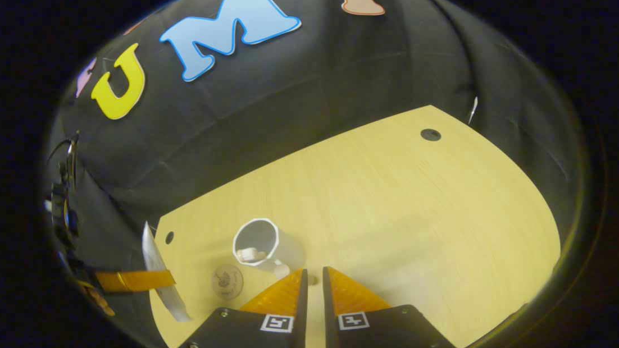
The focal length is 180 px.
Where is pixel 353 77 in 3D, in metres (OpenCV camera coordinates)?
(0.120, -0.313, 0.434)

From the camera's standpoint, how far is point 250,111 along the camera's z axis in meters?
0.46

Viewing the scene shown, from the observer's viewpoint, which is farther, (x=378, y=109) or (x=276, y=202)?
(x=378, y=109)

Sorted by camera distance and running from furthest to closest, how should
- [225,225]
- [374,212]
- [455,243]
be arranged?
[225,225], [374,212], [455,243]

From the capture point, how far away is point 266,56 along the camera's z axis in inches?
14.16

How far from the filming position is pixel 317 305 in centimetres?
21.1

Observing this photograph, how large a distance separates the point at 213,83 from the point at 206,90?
0.104 feet

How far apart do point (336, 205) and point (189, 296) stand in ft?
1.48

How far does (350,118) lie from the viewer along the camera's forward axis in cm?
52.1

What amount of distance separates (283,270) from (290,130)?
42.4 centimetres

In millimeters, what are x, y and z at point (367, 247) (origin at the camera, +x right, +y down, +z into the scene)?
(98, 140, 268)

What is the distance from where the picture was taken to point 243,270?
299 millimetres

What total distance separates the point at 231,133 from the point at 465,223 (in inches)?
24.45

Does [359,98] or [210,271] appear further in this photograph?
[359,98]

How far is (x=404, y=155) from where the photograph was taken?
1.285 feet

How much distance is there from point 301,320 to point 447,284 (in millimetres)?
256

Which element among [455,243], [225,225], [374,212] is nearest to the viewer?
[455,243]

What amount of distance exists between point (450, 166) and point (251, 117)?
0.53 m

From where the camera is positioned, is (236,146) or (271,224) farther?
(236,146)

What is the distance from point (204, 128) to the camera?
45.6 centimetres

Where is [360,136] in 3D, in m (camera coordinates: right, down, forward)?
(0.149, -0.128, 0.503)

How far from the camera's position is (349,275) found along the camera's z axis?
0.790 ft

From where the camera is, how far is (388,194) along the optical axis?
13.06 inches
